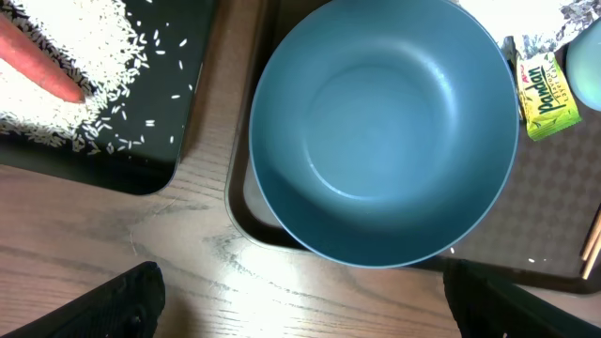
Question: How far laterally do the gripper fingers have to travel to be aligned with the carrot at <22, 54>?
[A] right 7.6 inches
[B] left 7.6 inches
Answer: [B]

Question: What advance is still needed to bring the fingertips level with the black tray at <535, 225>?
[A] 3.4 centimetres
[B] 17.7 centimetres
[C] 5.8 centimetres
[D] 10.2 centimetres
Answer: [B]

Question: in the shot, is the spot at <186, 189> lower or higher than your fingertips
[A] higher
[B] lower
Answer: [A]

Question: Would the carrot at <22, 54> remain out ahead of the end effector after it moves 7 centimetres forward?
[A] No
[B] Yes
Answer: [B]

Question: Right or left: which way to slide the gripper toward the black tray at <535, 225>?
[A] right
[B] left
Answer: [A]

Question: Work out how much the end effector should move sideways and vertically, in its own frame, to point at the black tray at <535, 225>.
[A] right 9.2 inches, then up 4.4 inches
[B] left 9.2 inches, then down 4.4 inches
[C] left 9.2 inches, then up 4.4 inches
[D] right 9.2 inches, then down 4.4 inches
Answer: [D]

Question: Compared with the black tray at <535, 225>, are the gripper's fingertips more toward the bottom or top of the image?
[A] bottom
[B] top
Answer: [A]

